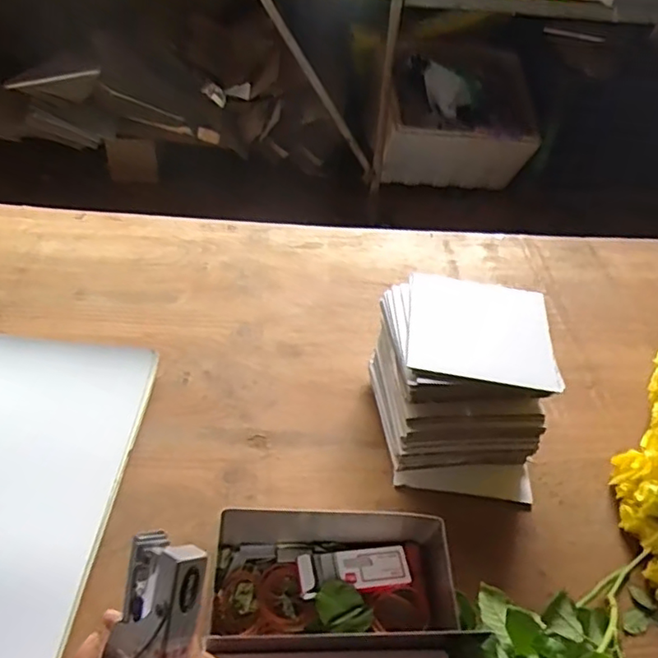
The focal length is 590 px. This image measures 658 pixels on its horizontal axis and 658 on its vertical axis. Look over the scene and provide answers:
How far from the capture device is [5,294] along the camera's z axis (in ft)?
2.644

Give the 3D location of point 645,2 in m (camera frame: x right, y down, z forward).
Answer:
(0.925, -0.956, 1.777)

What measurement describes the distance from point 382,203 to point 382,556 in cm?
185.1

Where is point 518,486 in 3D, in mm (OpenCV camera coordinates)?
(216, 180, 675)

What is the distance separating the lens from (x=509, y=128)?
2224 mm

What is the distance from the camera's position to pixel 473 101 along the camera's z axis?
83.97 inches

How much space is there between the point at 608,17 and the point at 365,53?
30.03 inches

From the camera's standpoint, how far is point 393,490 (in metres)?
0.668

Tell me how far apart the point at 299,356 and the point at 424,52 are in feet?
6.015

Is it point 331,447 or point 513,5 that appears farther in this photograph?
point 513,5

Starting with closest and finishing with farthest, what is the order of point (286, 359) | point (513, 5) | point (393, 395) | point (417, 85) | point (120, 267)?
point (393, 395)
point (286, 359)
point (120, 267)
point (513, 5)
point (417, 85)

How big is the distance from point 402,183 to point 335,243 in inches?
54.25

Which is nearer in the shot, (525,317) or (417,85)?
(525,317)

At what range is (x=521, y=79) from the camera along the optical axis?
86.50 inches

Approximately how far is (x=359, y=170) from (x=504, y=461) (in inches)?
63.32

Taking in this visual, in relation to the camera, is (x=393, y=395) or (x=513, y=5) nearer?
(x=393, y=395)

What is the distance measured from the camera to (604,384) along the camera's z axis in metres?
0.807

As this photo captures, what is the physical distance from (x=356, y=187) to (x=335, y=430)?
158.6cm

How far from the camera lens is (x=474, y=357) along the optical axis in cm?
63.4

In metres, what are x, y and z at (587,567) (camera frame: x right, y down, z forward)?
(0.269, 0.248, 0.616)

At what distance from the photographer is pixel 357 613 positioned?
1.762 feet

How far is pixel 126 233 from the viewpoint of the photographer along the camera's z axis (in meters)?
0.933

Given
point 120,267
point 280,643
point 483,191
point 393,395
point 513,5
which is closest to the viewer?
point 280,643
